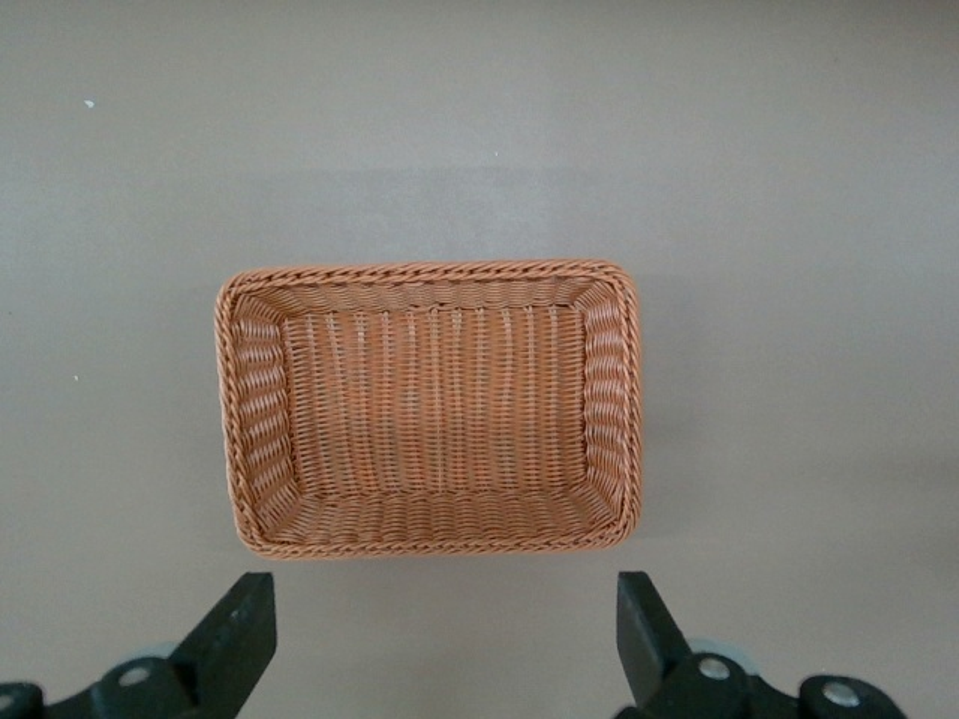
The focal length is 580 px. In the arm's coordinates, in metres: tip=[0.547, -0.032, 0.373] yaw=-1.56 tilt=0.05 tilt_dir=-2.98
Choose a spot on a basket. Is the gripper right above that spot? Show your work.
Basket: at (427, 408)
Spot straight below the gripper: (470, 379)
Error right in the image ~ -0.040 m
Error up in the image ~ -0.026 m
Image right, in the arm's axes = (cos(yaw), sin(yaw)) = (cos(-1.56), sin(-1.56)) = (0.011, -1.000)
Image up, in the arm's axes = (-sin(yaw), cos(yaw)) = (1.000, 0.011)
Move = error right * image right + error up * image up = -0.040 * (0.011, -1.000) + (-0.026) * (1.000, 0.011) = (-0.026, 0.040) m
New position = tip + move = (0.547, -0.032) + (-0.026, 0.040) = (0.521, 0.008) m
Distance to move = sqrt((-0.026)**2 + 0.040**2) = 0.048 m
Lined up (within 0.02 m)? 0.048 >= 0.02, so no
